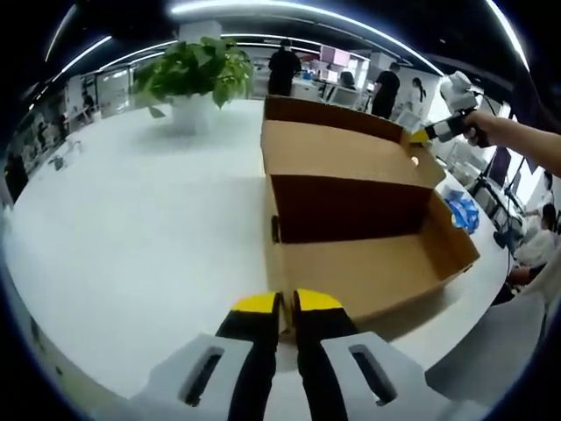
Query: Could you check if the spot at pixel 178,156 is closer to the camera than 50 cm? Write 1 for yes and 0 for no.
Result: 1
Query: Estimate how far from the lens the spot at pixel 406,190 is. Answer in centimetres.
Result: 23.7 cm
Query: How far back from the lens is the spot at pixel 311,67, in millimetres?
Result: 4366 mm
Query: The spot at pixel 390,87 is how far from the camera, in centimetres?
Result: 219.9 cm
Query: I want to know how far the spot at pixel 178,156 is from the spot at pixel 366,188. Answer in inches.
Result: 15.8 in
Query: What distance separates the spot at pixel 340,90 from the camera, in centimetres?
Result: 211.3 cm
